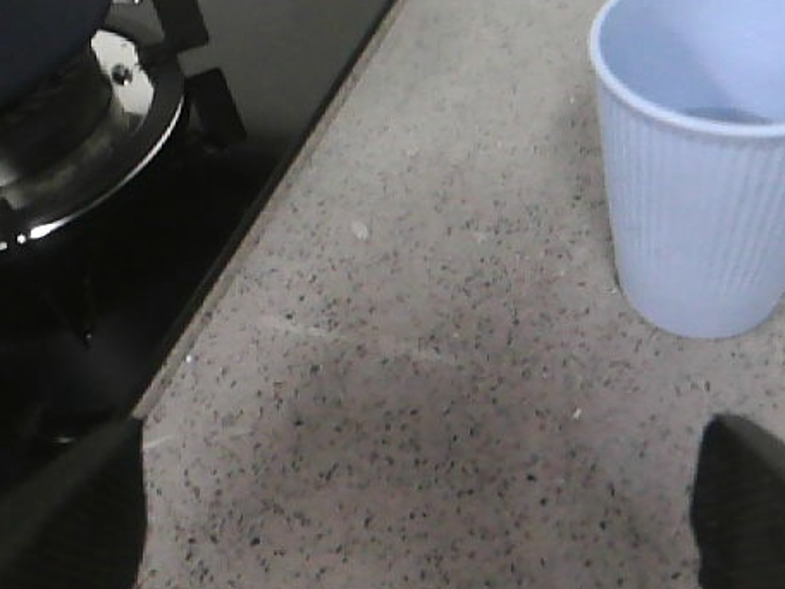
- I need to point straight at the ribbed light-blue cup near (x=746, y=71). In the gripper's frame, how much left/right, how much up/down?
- 0.106m to the right, then 0.028m up
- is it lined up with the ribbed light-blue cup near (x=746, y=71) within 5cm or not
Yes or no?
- No
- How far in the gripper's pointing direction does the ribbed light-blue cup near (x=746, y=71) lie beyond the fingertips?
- About 0.180m
